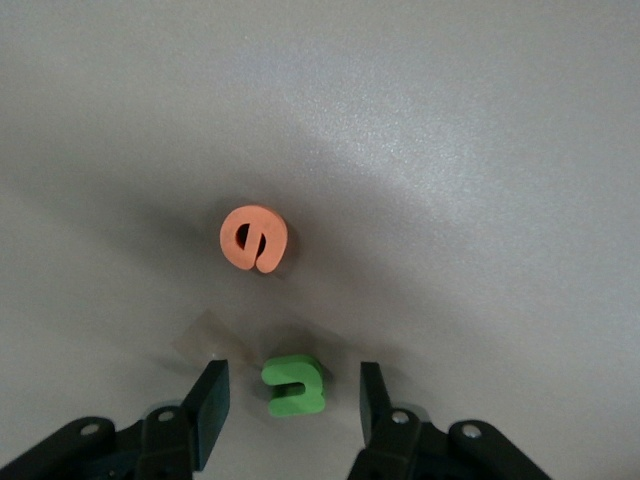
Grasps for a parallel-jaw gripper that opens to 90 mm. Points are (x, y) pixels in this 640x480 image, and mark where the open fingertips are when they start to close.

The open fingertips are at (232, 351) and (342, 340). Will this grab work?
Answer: No

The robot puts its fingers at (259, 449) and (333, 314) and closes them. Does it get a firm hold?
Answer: Yes

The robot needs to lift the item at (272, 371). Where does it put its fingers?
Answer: [[241, 390], [348, 373]]

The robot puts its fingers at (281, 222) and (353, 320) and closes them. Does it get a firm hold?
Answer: No

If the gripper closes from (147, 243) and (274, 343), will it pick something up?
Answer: No

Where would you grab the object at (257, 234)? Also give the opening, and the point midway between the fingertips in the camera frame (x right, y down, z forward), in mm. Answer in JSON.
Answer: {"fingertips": [[220, 186], [294, 287]], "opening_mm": 50, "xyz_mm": [-26, -2, 155]}

